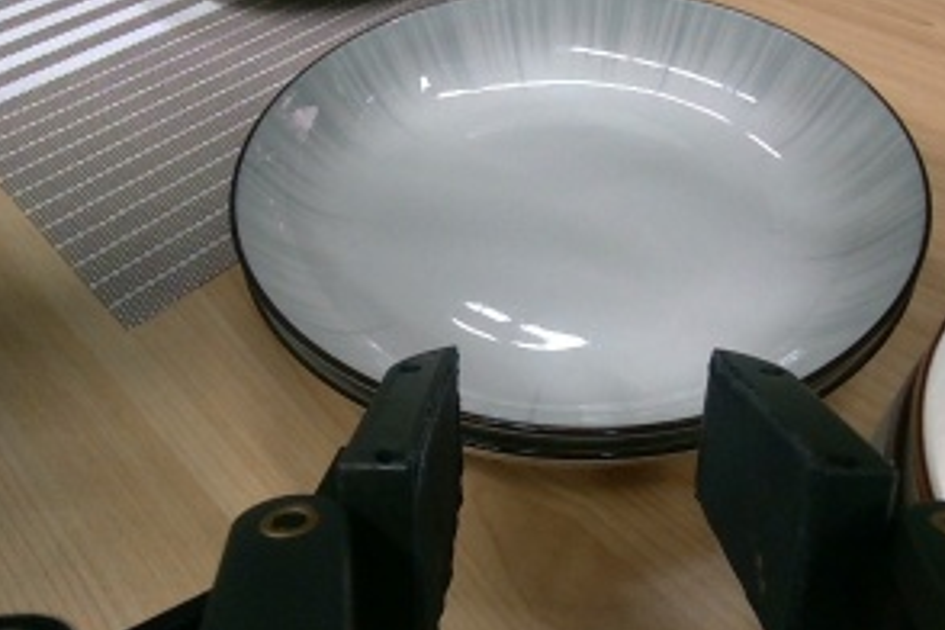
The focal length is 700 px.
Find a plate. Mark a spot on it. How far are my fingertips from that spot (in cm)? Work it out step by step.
Where the fingertips would meet: at (568, 415), depth ≈ 11.2 cm
Plate: at (580, 197), depth ≈ 21.7 cm
Forward = object depth - fingertip depth = 21.7 - 11.2 = 10.5 cm
Right of the fingertips ≈ 1.2 cm
Down from the fingertips ≈ -6.2 cm
Total distance = √(forward² + right² + down²) = √(10.5² + 1.2² + (-6.2)²) = 12.3 cm
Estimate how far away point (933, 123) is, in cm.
25.1
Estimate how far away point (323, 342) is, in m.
0.153
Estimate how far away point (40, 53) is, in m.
0.301
